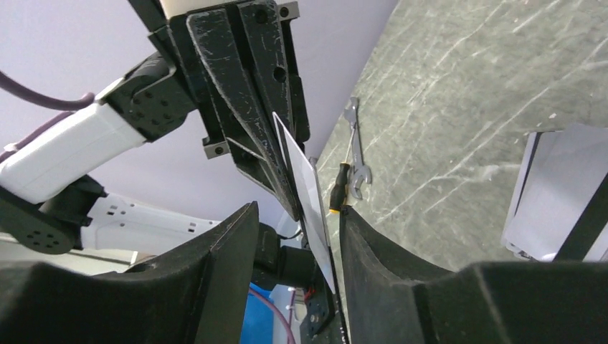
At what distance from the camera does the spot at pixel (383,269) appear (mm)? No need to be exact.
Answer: 70
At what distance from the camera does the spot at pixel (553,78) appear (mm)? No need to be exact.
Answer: 229
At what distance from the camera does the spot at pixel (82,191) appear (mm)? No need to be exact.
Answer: 400
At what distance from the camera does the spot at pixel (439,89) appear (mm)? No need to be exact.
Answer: 354
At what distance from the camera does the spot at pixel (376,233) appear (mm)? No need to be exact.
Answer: 104
